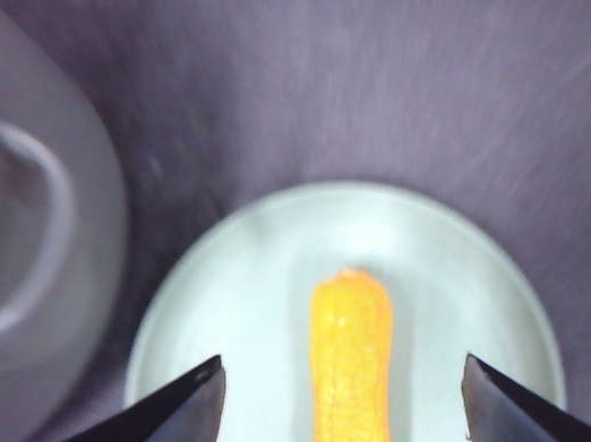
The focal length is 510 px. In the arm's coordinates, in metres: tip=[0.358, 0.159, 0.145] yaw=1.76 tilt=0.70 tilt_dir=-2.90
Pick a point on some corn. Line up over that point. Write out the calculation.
Corn: pixel (351, 384)
Spot straight below the gripper: (350, 397)
Gap right in the image ≈ 0.000 m
Gap up in the image ≈ 0.005 m
Image right, in the arm's axes = (cos(yaw), sin(yaw)) = (cos(1.76), sin(1.76)) = (-0.188, 0.982)
Image up, in the arm's axes = (-sin(yaw), cos(yaw)) = (-0.982, -0.188)
Move = gap right · image right + gap up · image up = 0.000 · (-0.188, 0.982) + 0.005 · (-0.982, -0.188) = (-0.005, -0.001) m
New position = tip + move = (0.358, 0.159) + (-0.005, -0.001) = (0.353, 0.158) m
Distance to move = √((-0.005)² + (-0.001)²) = 0.005 m
Lined up before the move (within 0.02 m)? 0.005 < 0.02, so yes
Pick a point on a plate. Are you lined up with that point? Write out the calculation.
Plate: pixel (485, 283)
Spot straight below the gripper: (350, 397)
Gap right in the image ≈ 0.066 m
Gap up in the image ≈ 0.058 m
Image right, in the arm's axes = (cos(yaw), sin(yaw)) = (cos(1.76), sin(1.76)) = (-0.188, 0.982)
Image up, in the arm's axes = (-sin(yaw), cos(yaw)) = (-0.982, -0.188)
Move = gap right · image right + gap up · image up = 0.066 · (-0.188, 0.982) + 0.058 · (-0.982, -0.188) = (-0.069, 0.054) m
New position = tip + move = (0.358, 0.159) + (-0.069, 0.054) = (0.289, 0.213) m
Distance to move = √((-0.069)² + 0.054²) = 0.088 m
Lined up (within 0.02 m)? 0.088 ≥ 0.02, so no
